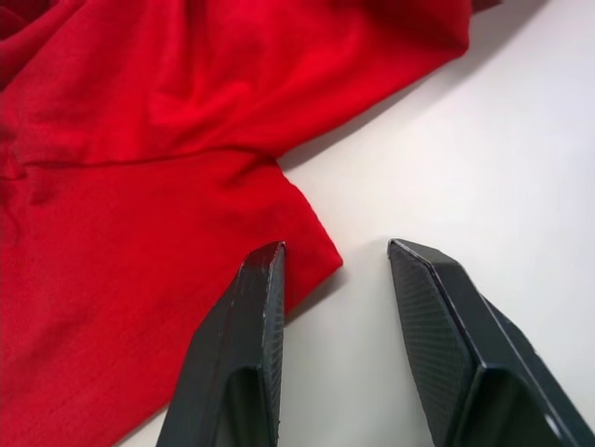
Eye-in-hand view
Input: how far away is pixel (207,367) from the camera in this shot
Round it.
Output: Around 6cm.
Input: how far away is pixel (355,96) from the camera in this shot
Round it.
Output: Around 11cm.
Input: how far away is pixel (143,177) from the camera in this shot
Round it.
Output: Around 11cm.
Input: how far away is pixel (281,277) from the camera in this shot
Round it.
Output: Around 9cm.
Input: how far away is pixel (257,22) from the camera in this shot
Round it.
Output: Around 12cm.
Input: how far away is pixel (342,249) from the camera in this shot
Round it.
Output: Around 11cm.
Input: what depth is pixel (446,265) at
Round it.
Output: Around 8cm.
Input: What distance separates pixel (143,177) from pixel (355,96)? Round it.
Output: Around 7cm.
